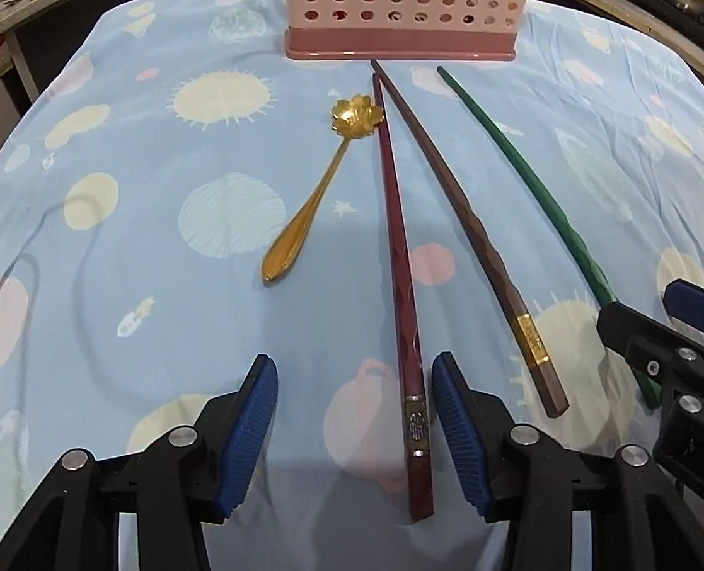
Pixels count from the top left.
Question: Along the viewing direction, how far away is the point at (x=110, y=449)? Measure in cm.
Answer: 11 cm

Question: Say the depth of the point at (x=240, y=396). Measure in cm.
Answer: 10 cm

Question: Find which of the point at (x=415, y=50) and the point at (x=403, y=250) lies farther from the camera.
Answer: the point at (x=415, y=50)

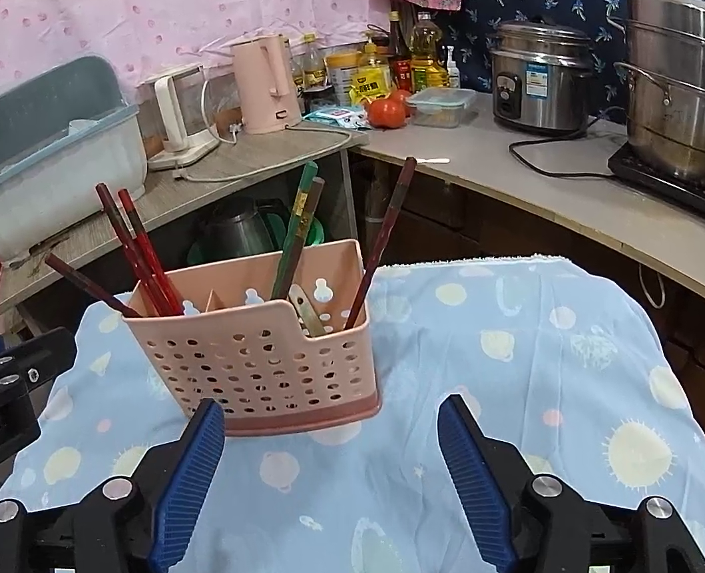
Question: Along the viewing direction, how far away is the point at (x=455, y=9)? Measure in cm.
Answer: 102 cm

Question: Say the depth of the point at (x=205, y=376). Measure in cm.
Answer: 31 cm

Question: Find which of the point at (x=518, y=276) and the point at (x=620, y=534) lies farther from the camera.
Answer: the point at (x=518, y=276)

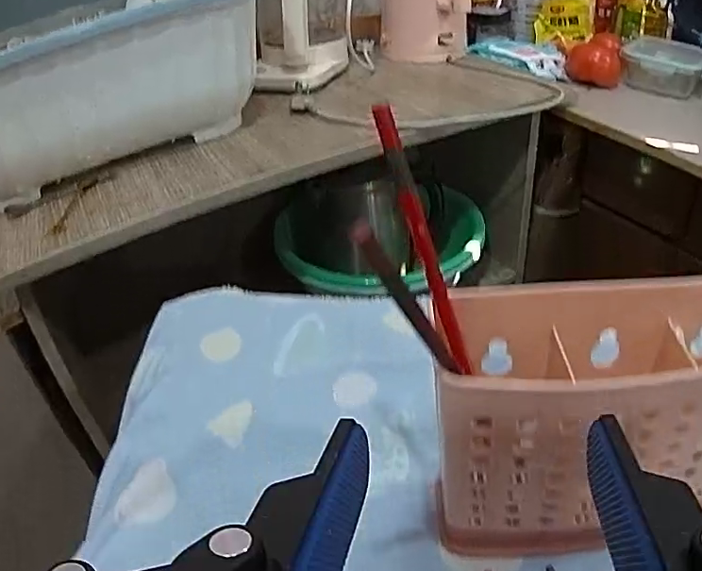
Question: Along the viewing direction, how far away is the point at (x=615, y=2)? Measure in cm.
Answer: 98 cm

Question: Say the depth of the point at (x=476, y=525). Measure in cm.
Answer: 29 cm

Question: Find which of the point at (x=376, y=18) and the point at (x=542, y=310) lies farther from the camera.
Answer: the point at (x=376, y=18)

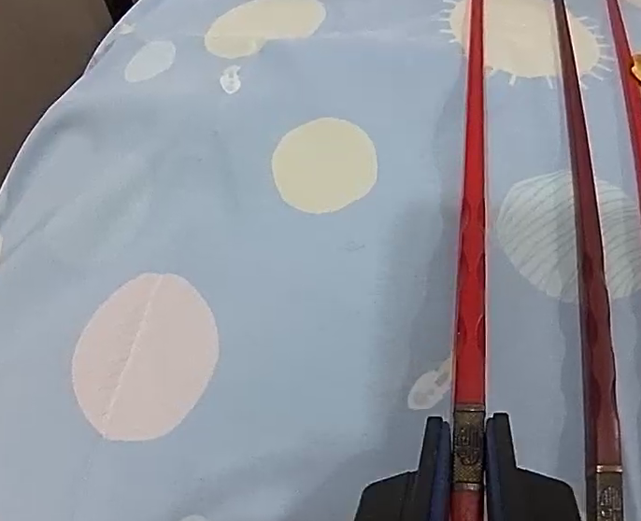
Question: Along the viewing direction, how far away is the point at (x=79, y=316)? Measure in cm.
Answer: 16 cm

Question: Say the depth of the point at (x=311, y=129). Measure in cm.
Answer: 19 cm

Question: Find which of the point at (x=55, y=117) and the point at (x=548, y=280) lies farther from the camera.
Answer: the point at (x=55, y=117)

